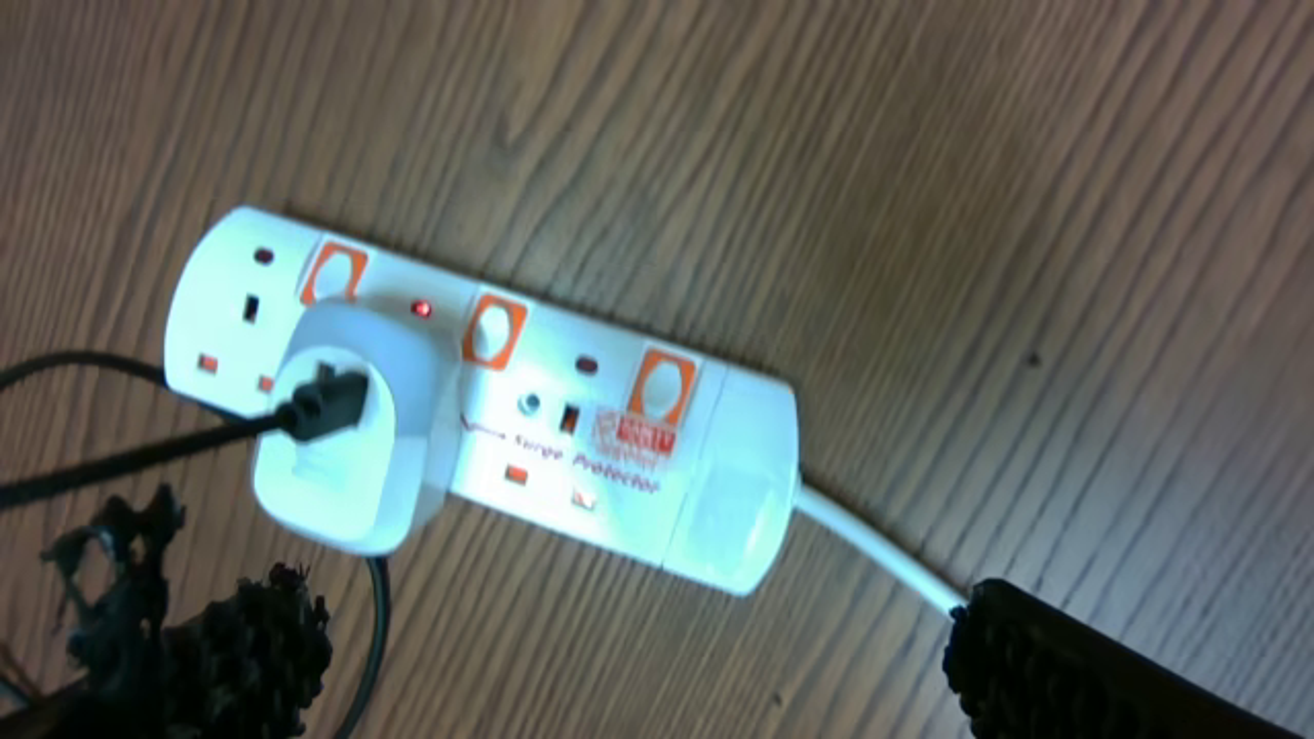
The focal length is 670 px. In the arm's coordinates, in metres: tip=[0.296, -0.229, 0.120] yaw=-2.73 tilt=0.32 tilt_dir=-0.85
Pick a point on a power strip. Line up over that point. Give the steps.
Power strip: at (608, 434)
Where the gripper would land: (688, 443)
Gap right in the image: about -0.024 m
Gap up in the image: about 0.002 m
Image right, in the arm's axes = (cos(yaw), sin(yaw)) = (cos(-2.73), sin(-2.73)) = (-0.916, -0.400)
Image up, in the arm's axes = (-sin(yaw), cos(yaw)) = (0.400, -0.916)
Move = gap right * image right + gap up * image up = -0.024 * (-0.916, -0.400) + 0.002 * (0.400, -0.916) = (0.023, 0.008) m
Target = tip + move = (0.296, -0.229) + (0.023, 0.008) = (0.319, -0.221) m
Distance to move = sqrt(0.023^2 + 0.008^2) = 0.024 m
Lined up before the move (within 0.02 m)? 0.024 >= 0.02, so no
